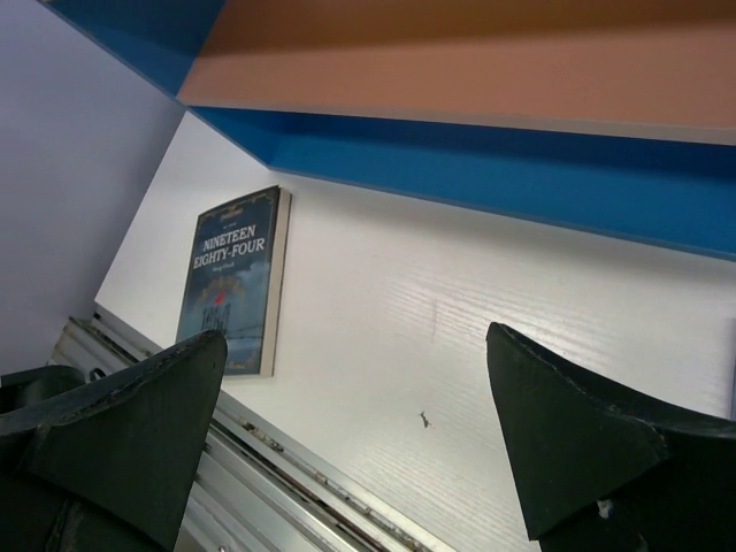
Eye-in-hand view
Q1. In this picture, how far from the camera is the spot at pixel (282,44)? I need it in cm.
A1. Approx. 37.2 cm.

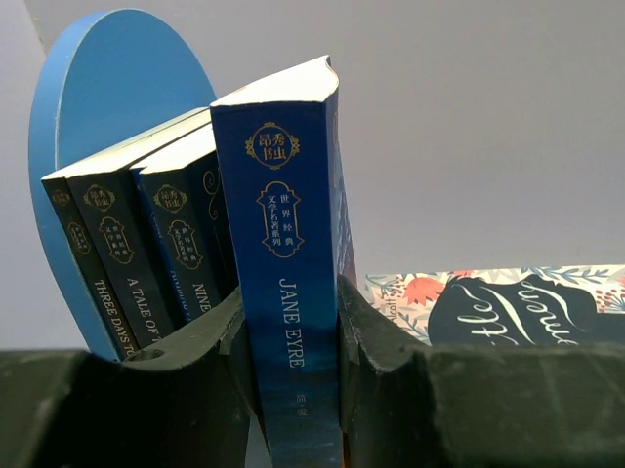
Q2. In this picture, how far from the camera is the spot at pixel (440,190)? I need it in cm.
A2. Approx. 57.0 cm.

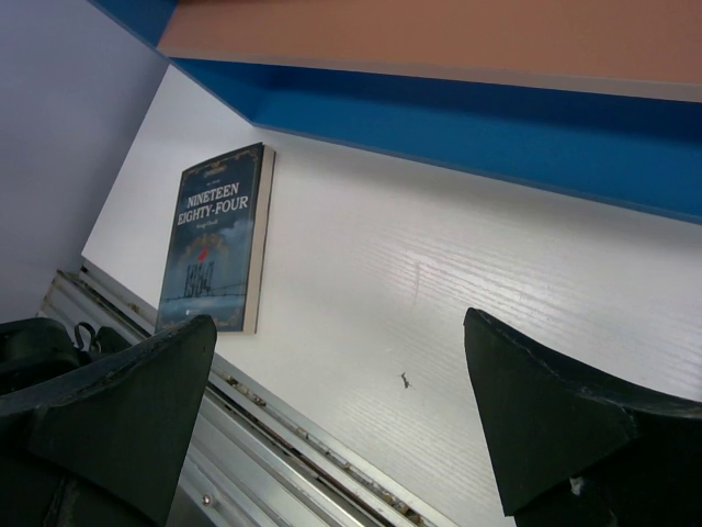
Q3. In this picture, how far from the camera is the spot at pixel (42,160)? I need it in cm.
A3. Approx. 61.7 cm.

